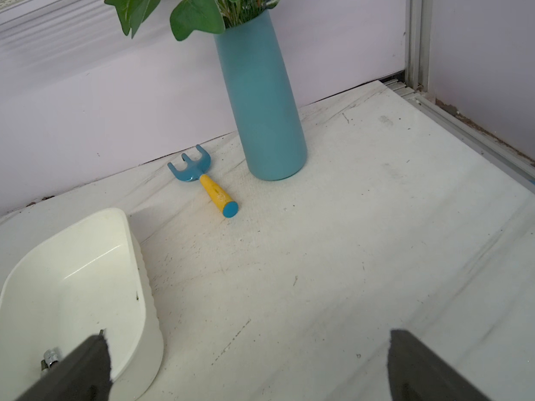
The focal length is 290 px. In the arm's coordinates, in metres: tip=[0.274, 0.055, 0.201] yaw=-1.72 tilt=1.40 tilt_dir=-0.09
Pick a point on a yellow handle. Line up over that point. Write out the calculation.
Yellow handle: at (223, 200)
Going straight down, the gripper lands: below the picture
Error right in the picture ~ -0.089 m
Error up in the picture ~ 0.275 m
Picture right, in the arm's axes = (cos(yaw), sin(yaw)) = (cos(-1.72), sin(-1.72)) = (-0.149, -0.989)
Picture up, in the arm's axes = (-sin(yaw), cos(yaw)) = (0.989, -0.149)
Move = error right * picture right + error up * picture up = -0.089 * (-0.149, -0.989) + 0.275 * (0.989, -0.149) = (0.285, 0.047) m
Target = tip + move = (0.274, 0.055) + (0.285, 0.047) = (0.559, 0.102) m
Length of the move = sqrt(0.285**2 + 0.047**2) = 0.289 m
Lined up before the move (within 0.02 m)? 0.289 >= 0.02, so no
